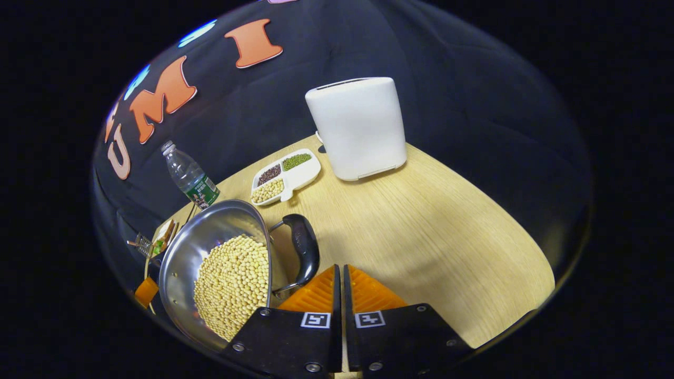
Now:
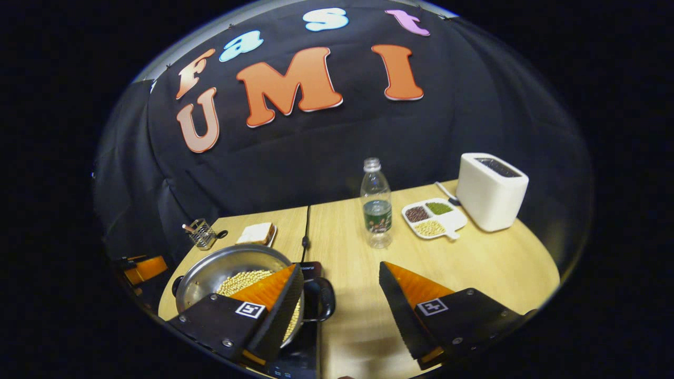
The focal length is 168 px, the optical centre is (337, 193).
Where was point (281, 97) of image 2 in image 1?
[154, 110]
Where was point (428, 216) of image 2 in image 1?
[278, 174]
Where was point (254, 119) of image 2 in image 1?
[142, 137]
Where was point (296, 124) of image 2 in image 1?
[169, 126]
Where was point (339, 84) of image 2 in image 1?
[193, 78]
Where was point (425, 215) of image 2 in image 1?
[276, 174]
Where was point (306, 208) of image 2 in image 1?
hidden
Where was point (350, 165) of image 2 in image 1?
[226, 142]
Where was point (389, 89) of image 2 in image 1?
[240, 60]
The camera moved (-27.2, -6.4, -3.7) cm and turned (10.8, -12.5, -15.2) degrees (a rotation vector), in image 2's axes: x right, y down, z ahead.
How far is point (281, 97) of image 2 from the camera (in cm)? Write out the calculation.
Match in image 1: (154, 110)
Lens distortion: too large to triangulate
Depth by eye: about 41.9 cm
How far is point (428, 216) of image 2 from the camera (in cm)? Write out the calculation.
Match in image 1: (278, 174)
Lens distortion: too large to triangulate
Depth by eye: about 37.5 cm
